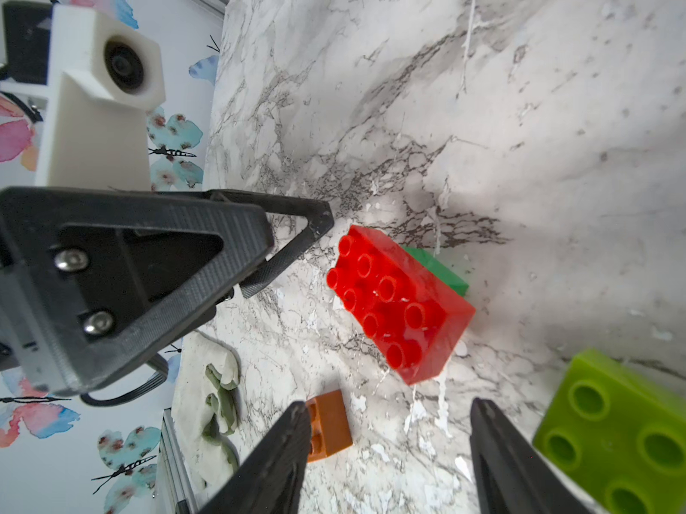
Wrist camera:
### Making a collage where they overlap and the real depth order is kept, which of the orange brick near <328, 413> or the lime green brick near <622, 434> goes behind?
the orange brick

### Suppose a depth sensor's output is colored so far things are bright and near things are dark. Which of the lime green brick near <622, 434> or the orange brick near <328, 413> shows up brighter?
the orange brick

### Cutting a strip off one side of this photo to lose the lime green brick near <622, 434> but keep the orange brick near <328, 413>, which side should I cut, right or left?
right

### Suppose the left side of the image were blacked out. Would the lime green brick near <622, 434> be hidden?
no

